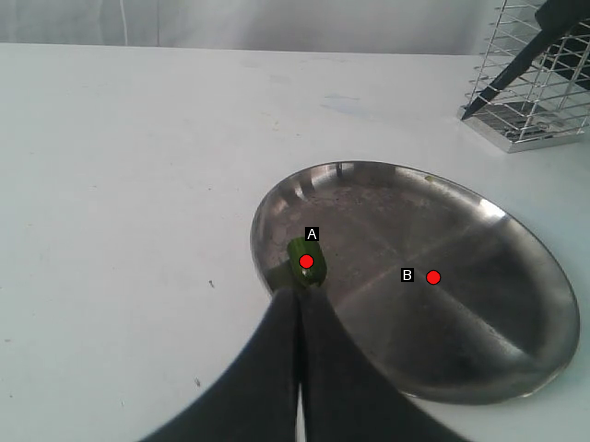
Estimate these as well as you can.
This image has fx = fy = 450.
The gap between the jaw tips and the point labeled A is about 8.2 inches.
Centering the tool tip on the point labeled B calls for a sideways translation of 4.3 inches to the right.
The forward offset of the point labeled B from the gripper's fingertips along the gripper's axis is 8.6 inches.
